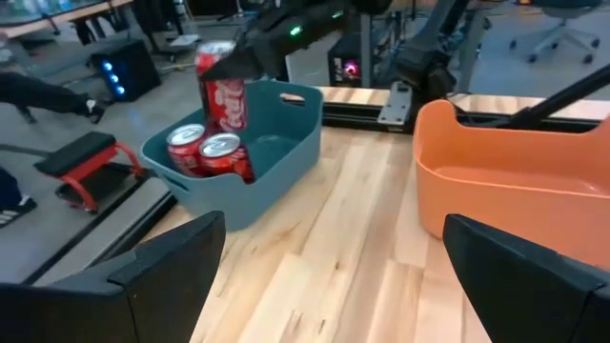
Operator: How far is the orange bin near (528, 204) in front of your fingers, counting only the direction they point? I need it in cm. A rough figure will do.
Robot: 19
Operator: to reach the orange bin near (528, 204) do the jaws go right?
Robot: yes
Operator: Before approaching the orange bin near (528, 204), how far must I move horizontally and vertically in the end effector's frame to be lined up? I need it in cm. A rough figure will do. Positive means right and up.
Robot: (22, -8)
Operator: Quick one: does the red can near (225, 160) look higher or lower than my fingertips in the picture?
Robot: higher
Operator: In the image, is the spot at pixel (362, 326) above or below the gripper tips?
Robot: below
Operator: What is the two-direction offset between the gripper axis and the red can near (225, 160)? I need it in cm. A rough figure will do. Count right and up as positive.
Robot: (-12, -7)
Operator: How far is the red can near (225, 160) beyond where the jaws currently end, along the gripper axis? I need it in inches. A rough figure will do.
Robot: 12
